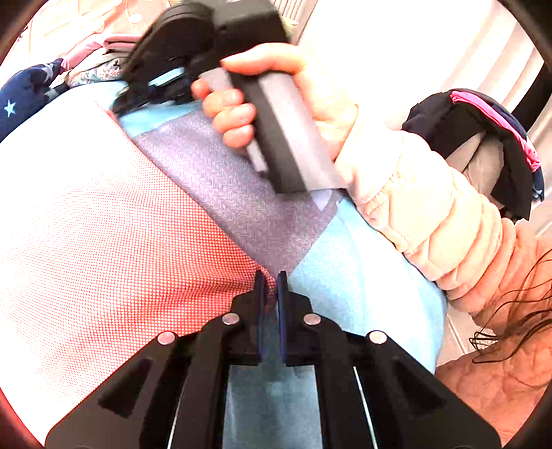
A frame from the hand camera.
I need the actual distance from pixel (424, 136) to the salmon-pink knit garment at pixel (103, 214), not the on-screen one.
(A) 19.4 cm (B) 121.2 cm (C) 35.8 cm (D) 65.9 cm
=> D
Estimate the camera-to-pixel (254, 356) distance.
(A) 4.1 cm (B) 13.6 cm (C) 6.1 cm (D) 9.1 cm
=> C
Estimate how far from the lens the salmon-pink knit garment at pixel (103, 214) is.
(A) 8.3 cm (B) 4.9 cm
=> A
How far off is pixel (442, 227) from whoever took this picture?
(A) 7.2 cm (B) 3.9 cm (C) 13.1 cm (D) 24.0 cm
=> C
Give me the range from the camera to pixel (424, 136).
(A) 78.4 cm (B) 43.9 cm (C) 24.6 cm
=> B
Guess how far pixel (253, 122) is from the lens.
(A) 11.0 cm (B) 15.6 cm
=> A
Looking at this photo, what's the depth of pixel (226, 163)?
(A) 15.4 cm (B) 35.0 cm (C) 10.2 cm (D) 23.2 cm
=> A
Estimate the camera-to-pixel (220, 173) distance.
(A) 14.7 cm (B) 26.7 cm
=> A
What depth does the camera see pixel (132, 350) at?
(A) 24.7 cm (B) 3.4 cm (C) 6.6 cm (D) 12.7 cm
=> C
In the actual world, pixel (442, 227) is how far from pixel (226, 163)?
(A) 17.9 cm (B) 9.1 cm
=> A
